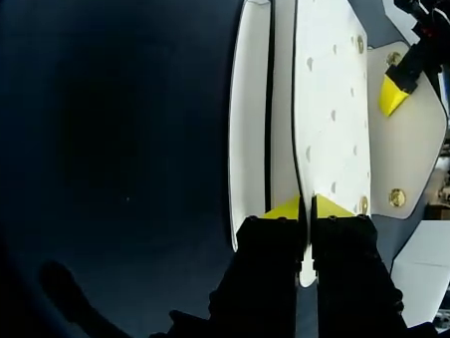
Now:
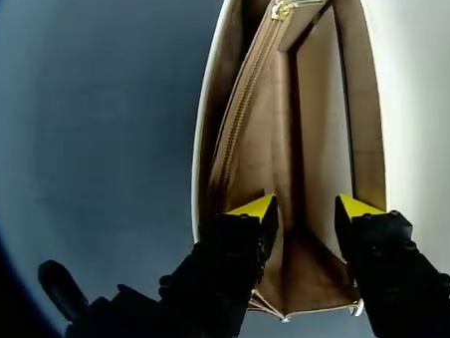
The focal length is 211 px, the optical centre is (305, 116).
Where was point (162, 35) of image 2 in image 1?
[230, 1]
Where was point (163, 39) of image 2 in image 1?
[231, 6]
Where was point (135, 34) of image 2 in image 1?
out of view
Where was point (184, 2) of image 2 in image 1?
out of view
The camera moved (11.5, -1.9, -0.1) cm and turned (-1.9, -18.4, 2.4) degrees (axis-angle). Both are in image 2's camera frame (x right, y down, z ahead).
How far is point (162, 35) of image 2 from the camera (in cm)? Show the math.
Same point in image 1: (230, 1)
Lens distortion: too large to triangulate
Estimated depth ≈ 15.0 cm
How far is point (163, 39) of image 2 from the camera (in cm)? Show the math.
Same point in image 1: (231, 6)
Lens distortion: too large to triangulate
Estimated depth ≈ 15.0 cm
